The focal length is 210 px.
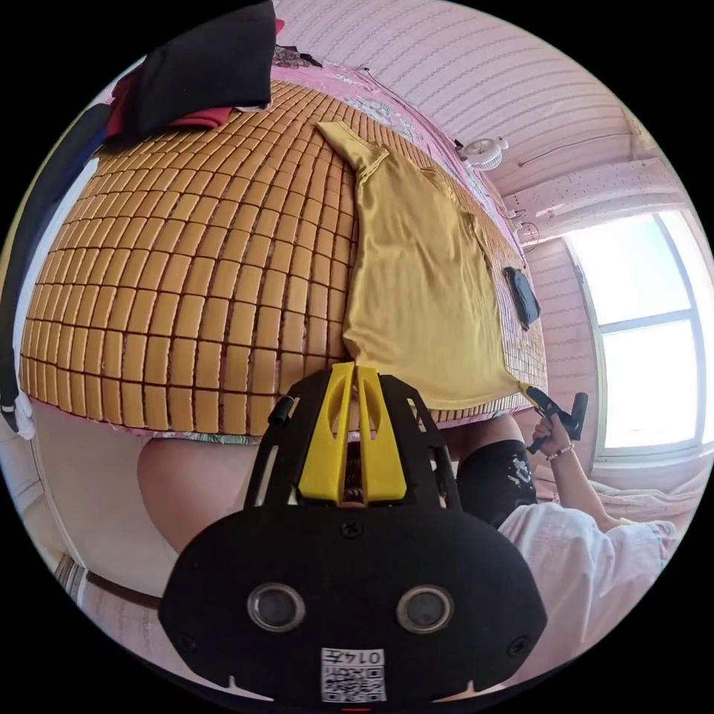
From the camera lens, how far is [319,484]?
0.203 ft

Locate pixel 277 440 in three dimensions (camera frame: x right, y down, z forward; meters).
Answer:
(-0.032, 0.029, 0.075)

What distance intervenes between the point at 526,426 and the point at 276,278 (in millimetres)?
1888

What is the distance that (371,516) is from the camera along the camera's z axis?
0.160 ft

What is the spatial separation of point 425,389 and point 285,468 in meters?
0.233

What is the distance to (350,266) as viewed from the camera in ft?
0.737

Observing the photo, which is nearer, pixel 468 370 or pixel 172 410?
pixel 172 410

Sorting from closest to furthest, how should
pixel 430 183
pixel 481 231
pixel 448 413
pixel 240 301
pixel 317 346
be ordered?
pixel 240 301, pixel 317 346, pixel 448 413, pixel 430 183, pixel 481 231

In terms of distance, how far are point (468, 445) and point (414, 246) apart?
468mm

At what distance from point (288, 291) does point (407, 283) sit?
167 mm

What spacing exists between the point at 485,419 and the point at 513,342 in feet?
0.856

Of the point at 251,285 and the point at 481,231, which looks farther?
the point at 481,231

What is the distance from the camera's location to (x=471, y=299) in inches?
14.91

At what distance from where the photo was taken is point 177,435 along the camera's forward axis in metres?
0.132

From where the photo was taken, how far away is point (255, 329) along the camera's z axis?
159mm

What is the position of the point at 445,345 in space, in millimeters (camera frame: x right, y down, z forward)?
(132, -30, 304)

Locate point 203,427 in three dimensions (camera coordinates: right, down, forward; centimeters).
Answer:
(-12.3, 4.9, 13.5)

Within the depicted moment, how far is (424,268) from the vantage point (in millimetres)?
299

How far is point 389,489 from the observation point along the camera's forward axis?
61mm

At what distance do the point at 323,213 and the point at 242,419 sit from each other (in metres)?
0.233

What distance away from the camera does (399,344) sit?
9.80 inches

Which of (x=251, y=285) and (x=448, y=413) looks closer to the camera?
(x=251, y=285)

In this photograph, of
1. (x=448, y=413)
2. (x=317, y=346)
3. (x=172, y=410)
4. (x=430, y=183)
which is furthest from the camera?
(x=430, y=183)
